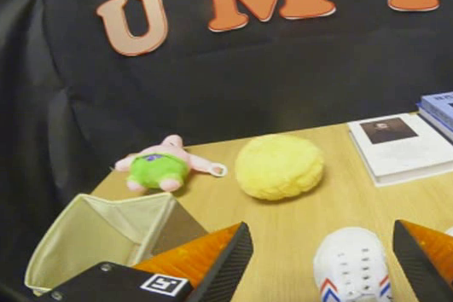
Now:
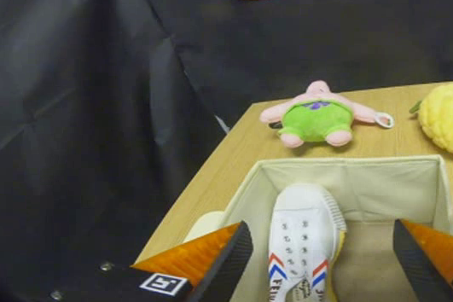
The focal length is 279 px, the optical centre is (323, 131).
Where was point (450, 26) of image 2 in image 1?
[296, 75]
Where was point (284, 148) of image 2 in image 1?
[131, 192]
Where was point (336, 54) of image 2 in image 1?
[197, 107]
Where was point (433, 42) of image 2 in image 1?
[282, 91]
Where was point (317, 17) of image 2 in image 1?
[179, 72]
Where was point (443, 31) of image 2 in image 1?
[290, 80]
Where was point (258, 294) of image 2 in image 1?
hidden
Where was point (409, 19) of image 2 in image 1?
[257, 71]
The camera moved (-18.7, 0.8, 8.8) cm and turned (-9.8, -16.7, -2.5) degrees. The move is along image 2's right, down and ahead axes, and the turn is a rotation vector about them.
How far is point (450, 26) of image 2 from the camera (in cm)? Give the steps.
Same point in image 1: (296, 75)
Lens distortion: too large to triangulate
Estimated depth ≈ 66.6 cm
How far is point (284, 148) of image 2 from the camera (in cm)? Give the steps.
Same point in image 1: (131, 192)
Lens distortion: too large to triangulate
Estimated depth ≈ 56.3 cm
